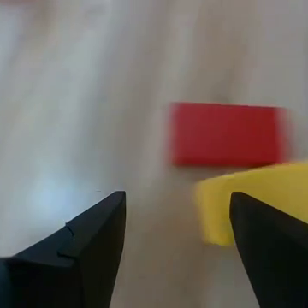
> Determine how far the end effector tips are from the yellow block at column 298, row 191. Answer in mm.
about 54 mm
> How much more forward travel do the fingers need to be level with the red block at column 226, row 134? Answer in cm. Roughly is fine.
about 4 cm
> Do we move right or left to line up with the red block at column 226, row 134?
right
